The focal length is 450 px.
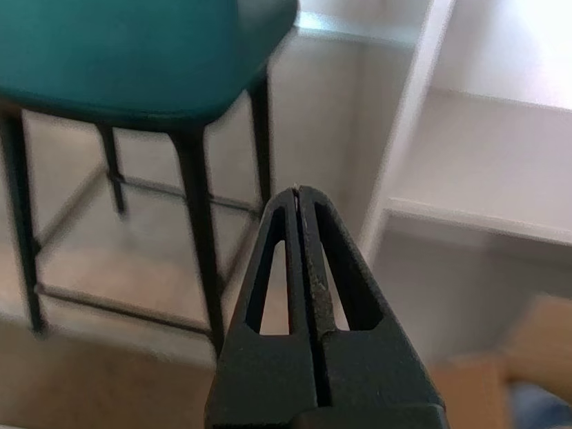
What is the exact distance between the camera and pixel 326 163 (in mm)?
1423

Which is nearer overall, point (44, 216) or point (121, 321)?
point (121, 321)

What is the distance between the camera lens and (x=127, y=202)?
1.185m

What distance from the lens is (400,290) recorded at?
0.895 metres

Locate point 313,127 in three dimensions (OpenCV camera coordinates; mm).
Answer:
(95, -309, 1576)

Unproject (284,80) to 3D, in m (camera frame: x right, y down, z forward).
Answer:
(-0.008, -0.547, 1.810)

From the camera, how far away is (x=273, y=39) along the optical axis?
0.583 meters

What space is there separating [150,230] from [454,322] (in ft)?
2.392

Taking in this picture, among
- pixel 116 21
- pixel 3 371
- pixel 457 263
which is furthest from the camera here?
pixel 457 263

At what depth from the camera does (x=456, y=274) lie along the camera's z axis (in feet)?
3.067

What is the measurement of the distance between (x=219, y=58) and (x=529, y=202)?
16.27 inches

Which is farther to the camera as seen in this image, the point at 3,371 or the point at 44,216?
the point at 44,216

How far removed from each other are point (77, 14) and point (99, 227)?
0.804m

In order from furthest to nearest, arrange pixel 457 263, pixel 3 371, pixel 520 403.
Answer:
1. pixel 457 263
2. pixel 3 371
3. pixel 520 403

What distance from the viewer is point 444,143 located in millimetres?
652

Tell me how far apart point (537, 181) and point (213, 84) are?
1.442 ft

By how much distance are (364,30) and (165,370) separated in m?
1.891

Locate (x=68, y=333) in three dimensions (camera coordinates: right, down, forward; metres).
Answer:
(-0.444, 0.243, 0.881)

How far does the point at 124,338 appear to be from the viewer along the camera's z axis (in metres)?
0.886

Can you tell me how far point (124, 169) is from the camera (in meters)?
1.298

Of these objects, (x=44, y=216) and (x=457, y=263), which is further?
(x=44, y=216)

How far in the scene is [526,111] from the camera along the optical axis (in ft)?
2.467

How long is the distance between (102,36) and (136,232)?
762mm
